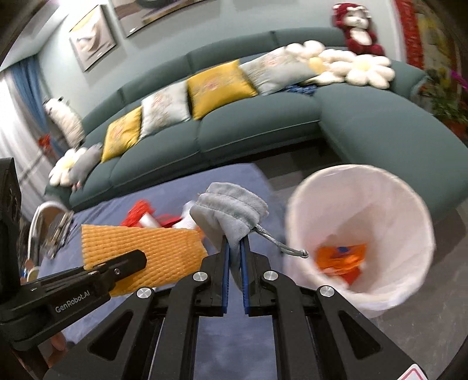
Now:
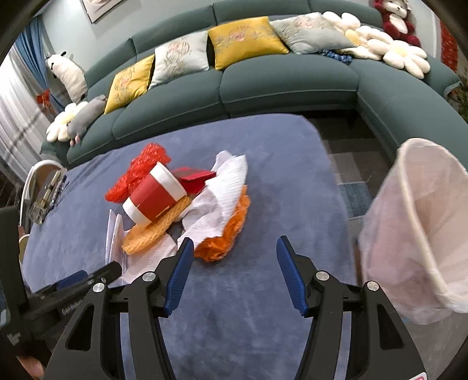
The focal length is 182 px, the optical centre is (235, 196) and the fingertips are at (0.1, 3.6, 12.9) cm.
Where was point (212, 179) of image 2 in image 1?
[179, 222]
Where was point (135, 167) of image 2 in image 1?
[131, 216]
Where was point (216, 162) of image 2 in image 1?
[184, 210]
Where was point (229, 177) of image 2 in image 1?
[187, 221]
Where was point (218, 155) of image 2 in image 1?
[185, 205]
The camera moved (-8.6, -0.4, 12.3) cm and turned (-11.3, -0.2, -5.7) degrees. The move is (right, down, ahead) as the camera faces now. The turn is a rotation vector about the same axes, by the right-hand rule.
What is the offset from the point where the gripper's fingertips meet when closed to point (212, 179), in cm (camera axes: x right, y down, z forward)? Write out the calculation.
Match in image 1: (179, 222)
Lens distortion: too large to triangulate
Estimated depth ≈ 24.2 cm
Right of the camera = (x - centre x) × depth / focal length = (212 - 235) × 24.2 / 182 = -3.1 cm
Down from the camera = (y - centre y) × depth / focal length = (179 - 196) × 24.2 / 182 = -2.3 cm
From the fingertips = (right, down, depth) - fingertips = (-3.1, -2.3, 24.2) - (0.1, 3.6, 12.9) = (-3.2, -5.9, 11.3) cm
Between the fingers? no
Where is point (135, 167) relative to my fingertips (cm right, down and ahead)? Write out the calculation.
Match in image 1: (131, 216)
Lens distortion: too large to triangulate
Estimated depth ≈ 26.5 cm
Right of the camera ≈ -16.4 cm
Down from the camera ≈ -4.7 cm
From the fingertips = (right, down, depth) - fingertips = (-16.4, -4.7, 26.5) - (0.1, 3.6, 12.9) = (-16.5, -8.3, 13.6) cm
Between the fingers? no
